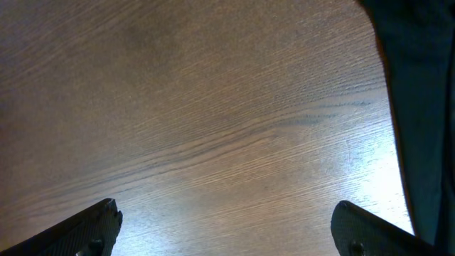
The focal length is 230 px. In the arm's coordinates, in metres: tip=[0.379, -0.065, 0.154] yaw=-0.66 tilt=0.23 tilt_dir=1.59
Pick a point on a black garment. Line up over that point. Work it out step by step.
Black garment: at (414, 23)
Spot straight below the gripper: (248, 122)
Gap right in the picture ~ 0.141 m
Gap up in the picture ~ 0.096 m
Picture right, in the arm's axes = (cos(yaw), sin(yaw)) = (cos(-0.66), sin(-0.66)) = (0.790, -0.613)
Picture up, in the arm's axes = (-sin(yaw), cos(yaw)) = (0.613, 0.790)
Move = gap right * picture right + gap up * picture up = 0.141 * (0.790, -0.613) + 0.096 * (0.613, 0.790) = (0.170, -0.011) m
Target = tip + move = (0.379, -0.065) + (0.170, -0.011) = (0.549, -0.076) m
Length of the move = sqrt(0.170**2 + (-0.011)**2) = 0.170 m
Lined up to begin with (within 0.02 m)? 0.170 >= 0.02, so no
